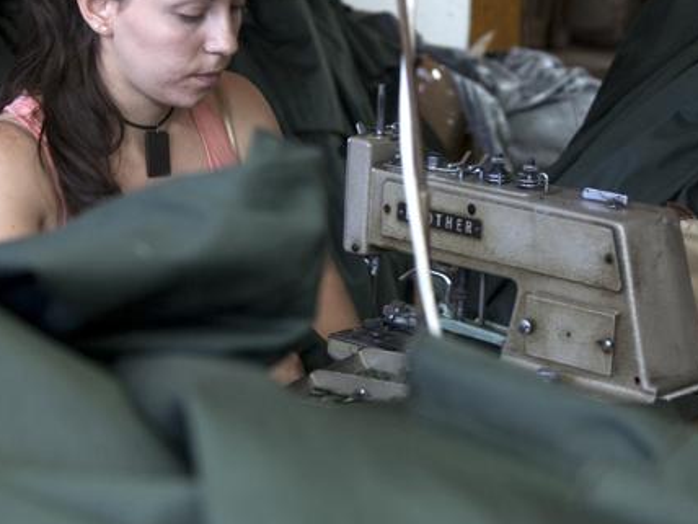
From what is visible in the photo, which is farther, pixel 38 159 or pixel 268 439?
pixel 38 159

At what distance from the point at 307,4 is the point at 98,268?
3259mm

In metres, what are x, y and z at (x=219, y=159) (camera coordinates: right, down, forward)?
(-0.20, -0.16, 2.34)

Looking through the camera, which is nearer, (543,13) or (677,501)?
(677,501)

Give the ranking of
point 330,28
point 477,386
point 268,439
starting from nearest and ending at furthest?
point 268,439 < point 477,386 < point 330,28

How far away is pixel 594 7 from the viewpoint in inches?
338

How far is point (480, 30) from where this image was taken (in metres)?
5.56

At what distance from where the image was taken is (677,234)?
183 centimetres

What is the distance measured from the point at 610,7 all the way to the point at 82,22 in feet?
21.9

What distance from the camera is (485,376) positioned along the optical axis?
850 mm

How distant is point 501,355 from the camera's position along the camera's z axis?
197 centimetres

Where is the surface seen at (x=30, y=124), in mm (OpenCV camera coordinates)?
(-445, -191, 2141)

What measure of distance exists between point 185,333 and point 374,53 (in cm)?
332

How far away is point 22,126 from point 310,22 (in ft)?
5.92

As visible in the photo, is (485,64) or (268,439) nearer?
(268,439)

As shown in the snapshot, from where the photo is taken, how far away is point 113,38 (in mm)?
2160

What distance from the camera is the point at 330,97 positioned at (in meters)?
3.81

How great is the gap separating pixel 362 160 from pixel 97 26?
43 centimetres

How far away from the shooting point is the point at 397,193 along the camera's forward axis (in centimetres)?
202

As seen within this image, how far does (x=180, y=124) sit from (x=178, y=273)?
1.53 m

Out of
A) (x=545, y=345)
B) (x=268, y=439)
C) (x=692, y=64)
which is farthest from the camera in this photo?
(x=692, y=64)

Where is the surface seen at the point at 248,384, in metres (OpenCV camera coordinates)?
(-0.05, 0.06, 0.78)

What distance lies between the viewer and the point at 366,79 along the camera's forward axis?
13.4 feet
